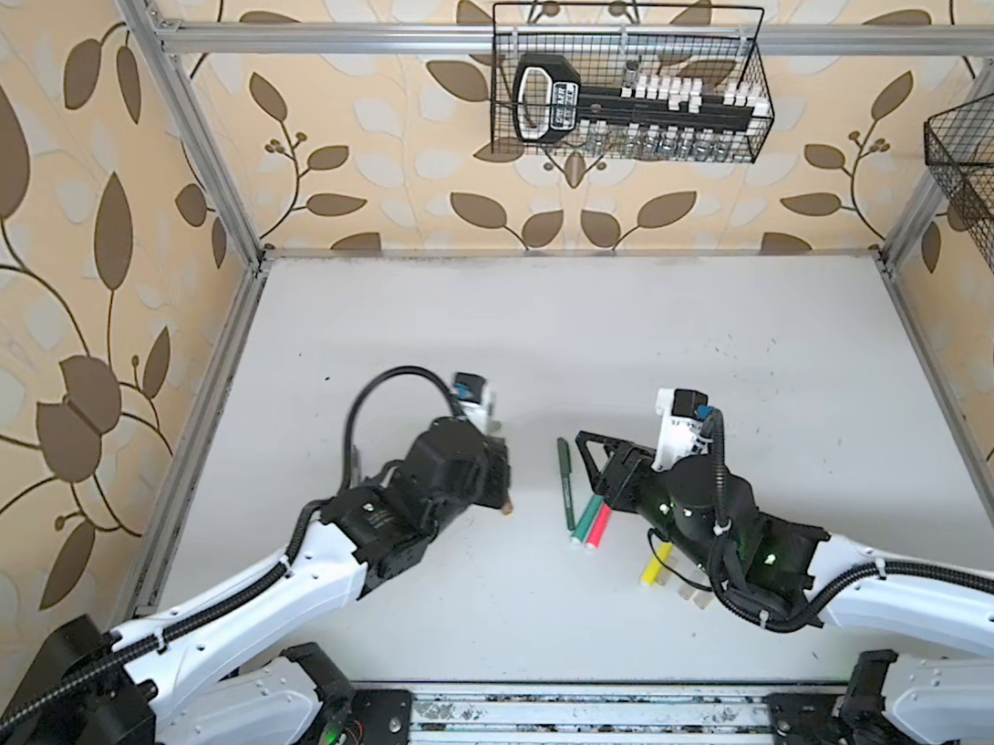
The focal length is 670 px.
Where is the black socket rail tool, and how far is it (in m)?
(652, 117), 0.844 m
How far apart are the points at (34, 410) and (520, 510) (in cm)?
58.5
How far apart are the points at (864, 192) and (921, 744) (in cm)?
84.0
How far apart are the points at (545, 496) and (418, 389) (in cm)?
29.9
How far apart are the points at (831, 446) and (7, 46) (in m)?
1.13
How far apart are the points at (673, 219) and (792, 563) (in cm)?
73.9
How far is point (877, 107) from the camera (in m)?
1.03
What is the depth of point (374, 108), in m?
1.03
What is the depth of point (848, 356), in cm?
108.6
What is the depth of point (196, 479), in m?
0.98
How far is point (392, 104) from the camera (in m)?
1.03
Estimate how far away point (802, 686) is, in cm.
78.3
